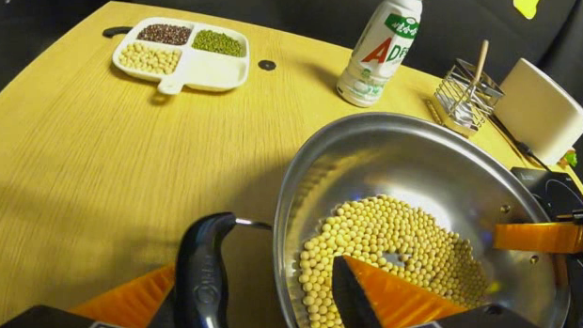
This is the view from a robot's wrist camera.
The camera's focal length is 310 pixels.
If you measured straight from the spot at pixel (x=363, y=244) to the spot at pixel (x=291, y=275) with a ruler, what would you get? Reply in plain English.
~7.1 cm
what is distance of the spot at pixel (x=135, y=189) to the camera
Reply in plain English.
That's 19.4 cm.
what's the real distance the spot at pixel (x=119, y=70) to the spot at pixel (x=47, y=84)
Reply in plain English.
Roughly 8.5 cm in a straight line.
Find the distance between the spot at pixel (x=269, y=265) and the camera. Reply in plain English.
Around 19.6 cm.
